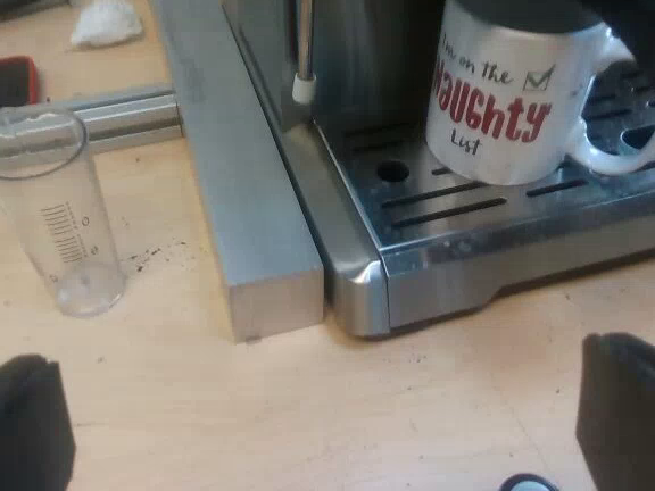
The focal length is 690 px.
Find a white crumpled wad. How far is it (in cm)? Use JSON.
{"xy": [106, 21], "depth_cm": 58.3}
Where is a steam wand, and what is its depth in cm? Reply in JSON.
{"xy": [304, 25], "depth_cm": 36.9}
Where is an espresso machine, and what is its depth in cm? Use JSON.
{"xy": [371, 14], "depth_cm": 38.0}
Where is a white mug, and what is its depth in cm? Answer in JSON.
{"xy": [507, 71], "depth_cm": 32.7}
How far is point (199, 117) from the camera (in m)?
0.44
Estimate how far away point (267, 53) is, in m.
0.43
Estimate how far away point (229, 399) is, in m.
0.36
